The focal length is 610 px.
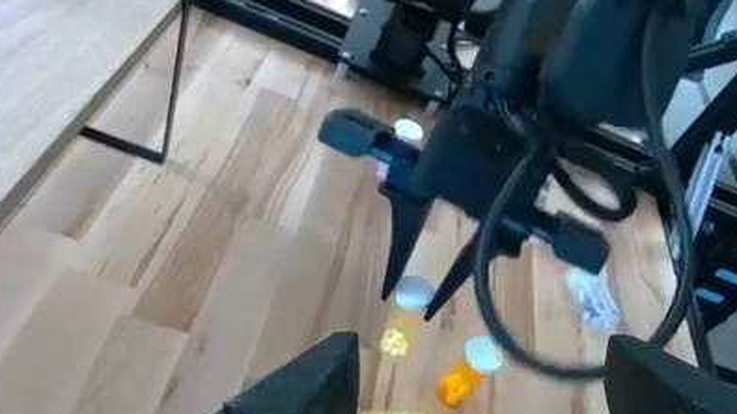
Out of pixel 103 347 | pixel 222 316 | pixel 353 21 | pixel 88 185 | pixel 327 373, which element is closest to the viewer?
pixel 327 373

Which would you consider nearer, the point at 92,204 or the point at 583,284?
the point at 92,204

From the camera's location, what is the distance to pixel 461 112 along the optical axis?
34.6 cm

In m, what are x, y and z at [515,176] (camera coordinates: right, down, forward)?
(0.085, -0.017, 0.340)

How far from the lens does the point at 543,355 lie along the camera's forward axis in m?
0.500

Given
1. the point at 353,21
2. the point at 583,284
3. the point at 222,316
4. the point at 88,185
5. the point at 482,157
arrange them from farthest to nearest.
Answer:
the point at 353,21 → the point at 583,284 → the point at 88,185 → the point at 222,316 → the point at 482,157

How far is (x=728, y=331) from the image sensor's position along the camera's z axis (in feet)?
6.737

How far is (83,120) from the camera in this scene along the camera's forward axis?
0.320 m

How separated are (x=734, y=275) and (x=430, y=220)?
506 millimetres

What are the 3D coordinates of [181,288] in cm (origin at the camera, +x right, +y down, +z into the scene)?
(-12.9, 5.8, 43.8)

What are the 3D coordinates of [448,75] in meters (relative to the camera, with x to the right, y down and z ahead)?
(0.094, -0.149, 0.700)

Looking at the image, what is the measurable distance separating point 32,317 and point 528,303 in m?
0.382

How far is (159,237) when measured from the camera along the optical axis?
460 mm

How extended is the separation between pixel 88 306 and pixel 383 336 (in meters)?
0.202

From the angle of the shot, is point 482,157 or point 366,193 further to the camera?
point 366,193

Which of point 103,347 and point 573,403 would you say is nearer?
point 103,347

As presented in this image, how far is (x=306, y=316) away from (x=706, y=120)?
516 mm

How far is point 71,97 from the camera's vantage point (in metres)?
0.318

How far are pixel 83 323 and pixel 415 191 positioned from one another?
0.740 ft

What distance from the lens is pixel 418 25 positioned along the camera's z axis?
2.181ft

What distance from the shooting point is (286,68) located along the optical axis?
0.663 m

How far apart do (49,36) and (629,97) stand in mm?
301

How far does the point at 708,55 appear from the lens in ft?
2.003
